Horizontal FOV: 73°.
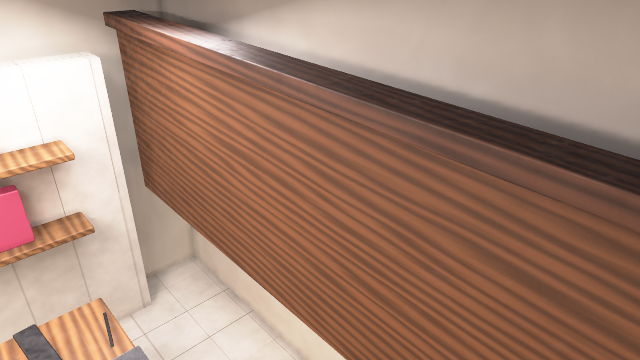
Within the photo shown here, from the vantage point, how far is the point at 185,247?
3414 millimetres

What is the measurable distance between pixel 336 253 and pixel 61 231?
5.269ft

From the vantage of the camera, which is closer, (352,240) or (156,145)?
(352,240)

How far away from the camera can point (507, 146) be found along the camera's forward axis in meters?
0.90

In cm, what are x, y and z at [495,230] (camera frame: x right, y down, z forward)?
(41.6, 12.0, 101.8)

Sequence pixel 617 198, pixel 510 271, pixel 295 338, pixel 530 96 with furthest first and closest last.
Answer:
pixel 295 338 → pixel 530 96 → pixel 510 271 → pixel 617 198

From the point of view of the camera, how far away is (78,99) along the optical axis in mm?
2204

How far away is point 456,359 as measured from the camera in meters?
1.24

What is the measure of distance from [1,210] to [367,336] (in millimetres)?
1788

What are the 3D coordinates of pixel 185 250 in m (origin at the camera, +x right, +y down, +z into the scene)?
(-1.073, 0.562, 3.426)

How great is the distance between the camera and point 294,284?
1.79 metres

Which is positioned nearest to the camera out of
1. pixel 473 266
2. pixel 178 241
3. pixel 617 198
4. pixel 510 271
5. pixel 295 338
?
pixel 617 198

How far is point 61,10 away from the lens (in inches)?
88.45

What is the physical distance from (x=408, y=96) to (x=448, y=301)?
22.77 inches

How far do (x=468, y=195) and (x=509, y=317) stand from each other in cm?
32.4

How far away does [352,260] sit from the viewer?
1452mm

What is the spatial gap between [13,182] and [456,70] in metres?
2.14

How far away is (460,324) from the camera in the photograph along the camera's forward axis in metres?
1.19

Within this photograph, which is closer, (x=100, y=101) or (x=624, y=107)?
(x=624, y=107)

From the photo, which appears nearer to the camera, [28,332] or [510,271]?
[510,271]

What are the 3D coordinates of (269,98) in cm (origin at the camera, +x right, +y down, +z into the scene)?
(-17.7, -28.6, 150.5)

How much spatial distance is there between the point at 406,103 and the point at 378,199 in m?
0.30

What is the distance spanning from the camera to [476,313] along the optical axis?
1138mm
